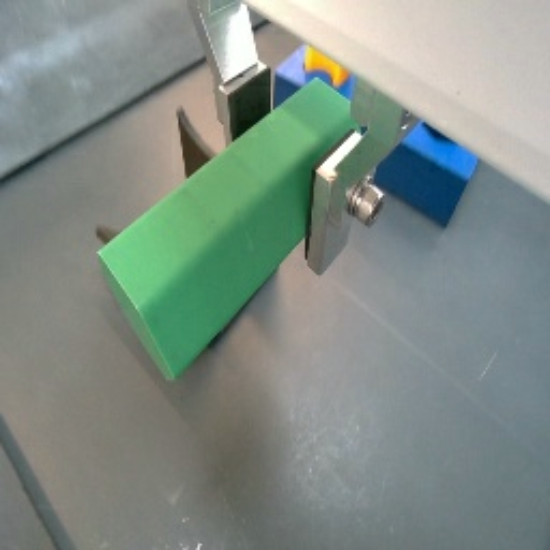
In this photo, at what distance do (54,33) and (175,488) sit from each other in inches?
15.69

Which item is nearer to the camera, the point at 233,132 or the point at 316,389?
the point at 233,132

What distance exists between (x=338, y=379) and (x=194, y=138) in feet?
0.662

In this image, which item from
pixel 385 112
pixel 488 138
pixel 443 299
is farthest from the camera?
pixel 443 299

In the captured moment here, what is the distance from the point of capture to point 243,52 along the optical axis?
0.438 ft

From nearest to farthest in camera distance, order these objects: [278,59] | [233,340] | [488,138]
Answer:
[488,138], [233,340], [278,59]

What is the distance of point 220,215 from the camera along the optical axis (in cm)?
11.1

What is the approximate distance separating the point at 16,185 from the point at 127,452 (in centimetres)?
26.6

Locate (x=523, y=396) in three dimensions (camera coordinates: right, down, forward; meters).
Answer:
(0.204, 0.073, 0.266)

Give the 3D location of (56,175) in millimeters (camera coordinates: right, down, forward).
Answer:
(-233, -82, 365)

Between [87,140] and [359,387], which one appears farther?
[87,140]

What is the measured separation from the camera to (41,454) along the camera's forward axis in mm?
232

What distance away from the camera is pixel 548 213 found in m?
0.369

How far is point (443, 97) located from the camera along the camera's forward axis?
64 millimetres

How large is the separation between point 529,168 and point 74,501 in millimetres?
269

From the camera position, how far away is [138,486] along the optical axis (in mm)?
225

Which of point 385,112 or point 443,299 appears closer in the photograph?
point 385,112

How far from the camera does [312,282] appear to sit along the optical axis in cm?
31.1

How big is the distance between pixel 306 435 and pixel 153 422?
0.112 metres

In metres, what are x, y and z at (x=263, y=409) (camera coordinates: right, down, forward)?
(-0.004, 0.076, 0.254)

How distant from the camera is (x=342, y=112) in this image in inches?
5.35

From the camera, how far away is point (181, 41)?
1.536 feet

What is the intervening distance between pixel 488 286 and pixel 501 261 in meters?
0.034
